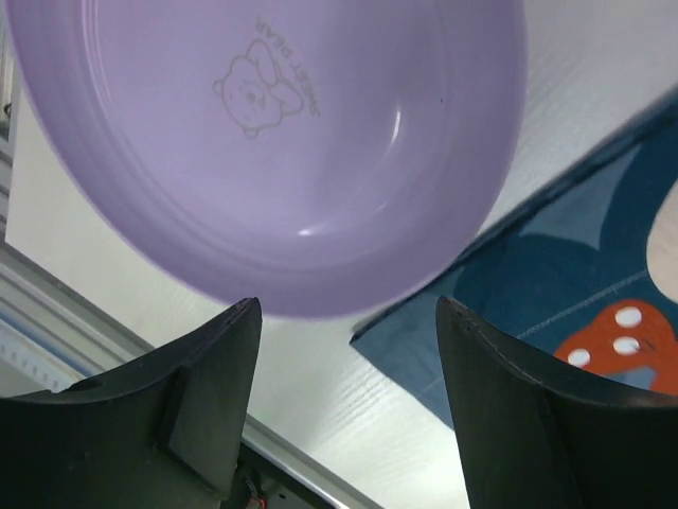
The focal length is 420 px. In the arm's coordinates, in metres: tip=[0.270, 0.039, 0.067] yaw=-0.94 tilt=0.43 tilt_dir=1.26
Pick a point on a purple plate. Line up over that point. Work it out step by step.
Purple plate: at (300, 154)
Where the gripper would land: (376, 245)
Error right in the picture ~ -0.036 m
Error up in the picture ~ 0.039 m
Picture right, in the arm's axes = (cos(yaw), sin(yaw)) = (cos(-0.94), sin(-0.94)) = (0.590, -0.808)
Picture up, in the arm's axes = (-sin(yaw), cos(yaw)) = (0.808, 0.590)
Move = error right * picture right + error up * picture up = -0.036 * (0.590, -0.808) + 0.039 * (0.808, 0.590) = (0.010, 0.052) m
Goal = tip + move = (0.270, 0.039) + (0.010, 0.052) = (0.280, 0.091) m
Distance to move = sqrt(0.010**2 + 0.052**2) = 0.053 m
Lined up already (within 0.02 m)? 0.053 >= 0.02, so no
